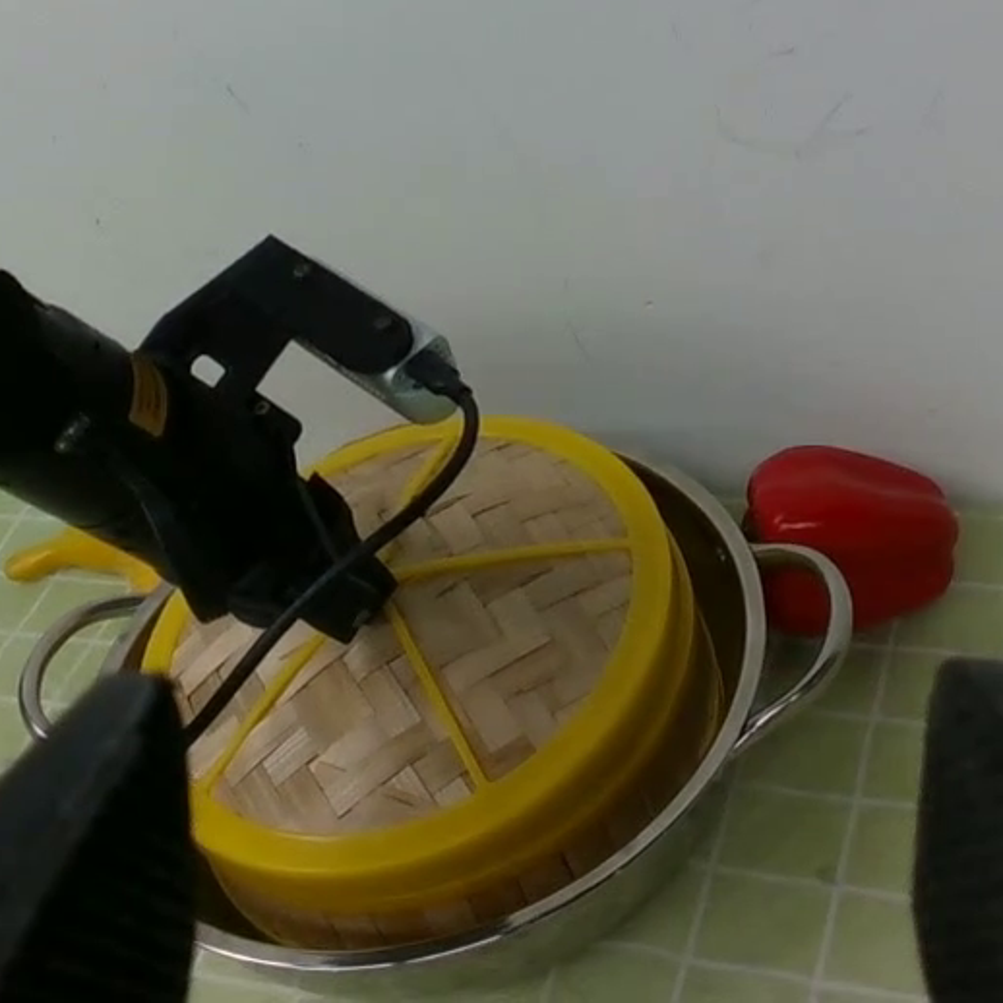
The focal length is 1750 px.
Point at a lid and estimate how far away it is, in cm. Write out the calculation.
Location: (403, 744)
Edges: (291, 882), (648, 497)
Apparent size = sqrt((648 - 291)**2 + (882 - 497)**2) = 525 px
Physical size ~ 20.1 cm
Distance = focal length * physical size / apparent size = 1750 * 20.1 / 525 = 67.0 cm
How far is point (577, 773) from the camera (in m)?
0.618
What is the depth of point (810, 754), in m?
0.712
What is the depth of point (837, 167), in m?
0.701
